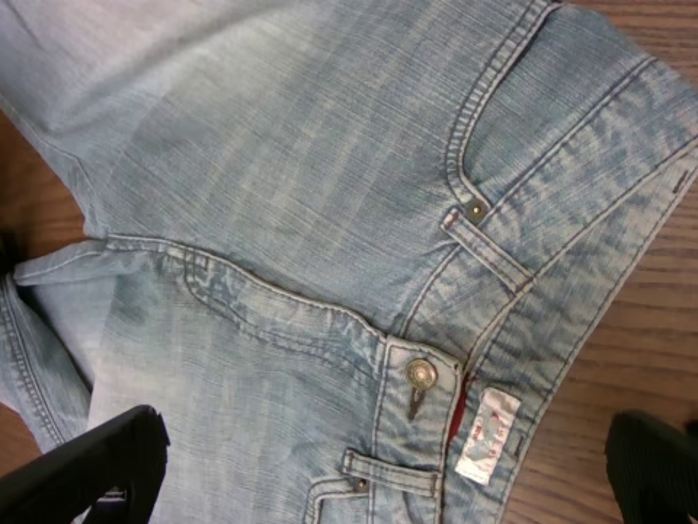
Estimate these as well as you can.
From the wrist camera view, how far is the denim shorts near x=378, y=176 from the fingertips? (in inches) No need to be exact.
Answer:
7 inches
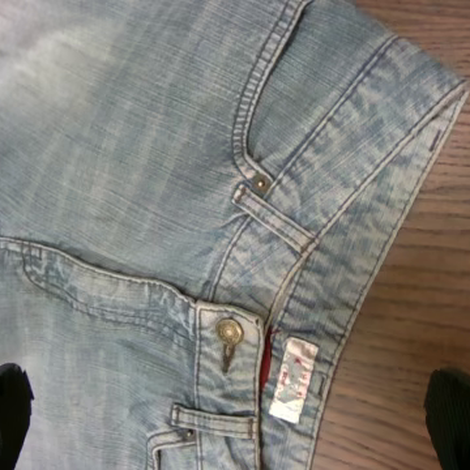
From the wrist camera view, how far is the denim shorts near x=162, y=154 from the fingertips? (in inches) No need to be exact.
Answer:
8 inches
